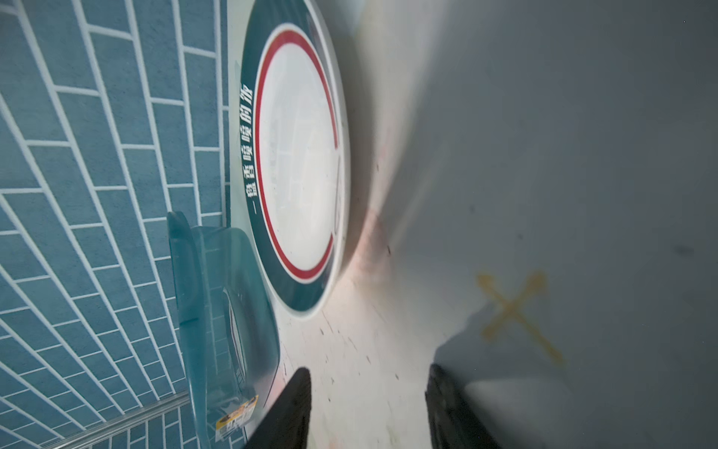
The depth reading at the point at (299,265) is 18.2 cm.
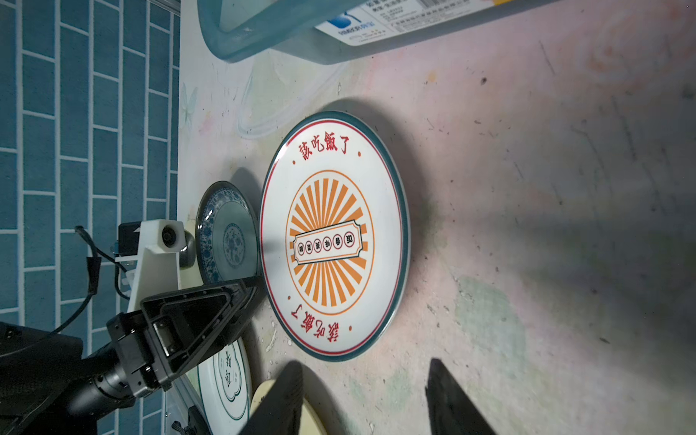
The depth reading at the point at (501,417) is 13.0 cm.
